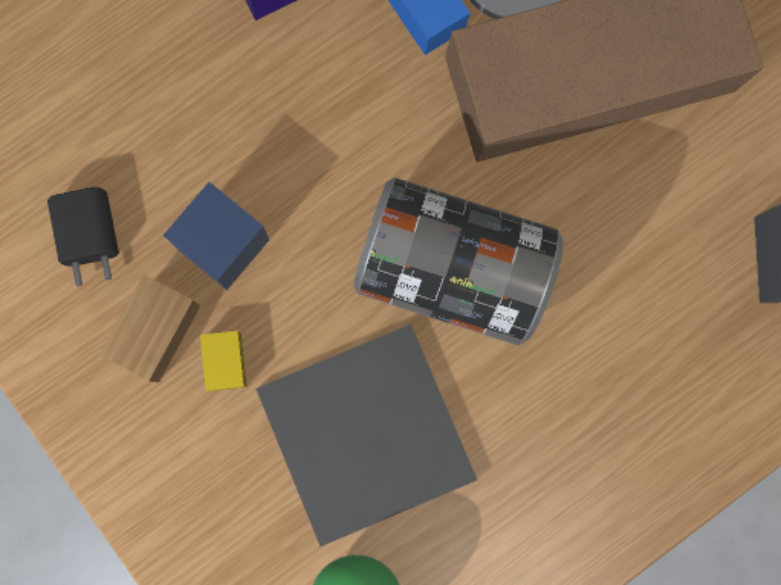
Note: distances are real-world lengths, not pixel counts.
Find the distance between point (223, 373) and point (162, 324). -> 48 mm
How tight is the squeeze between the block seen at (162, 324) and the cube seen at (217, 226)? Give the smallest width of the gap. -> 18 mm
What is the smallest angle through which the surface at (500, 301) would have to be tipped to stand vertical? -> 56°
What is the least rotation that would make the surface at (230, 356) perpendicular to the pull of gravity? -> 0°
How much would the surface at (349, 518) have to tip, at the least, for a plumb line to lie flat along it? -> 90°
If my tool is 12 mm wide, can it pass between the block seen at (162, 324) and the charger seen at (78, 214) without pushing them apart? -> yes
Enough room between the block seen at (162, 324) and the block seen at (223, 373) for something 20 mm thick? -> no
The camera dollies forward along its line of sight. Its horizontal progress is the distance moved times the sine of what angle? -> 9°
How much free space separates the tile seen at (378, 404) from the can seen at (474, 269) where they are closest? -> 13 mm
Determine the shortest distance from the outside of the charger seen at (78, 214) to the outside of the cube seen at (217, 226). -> 36 mm
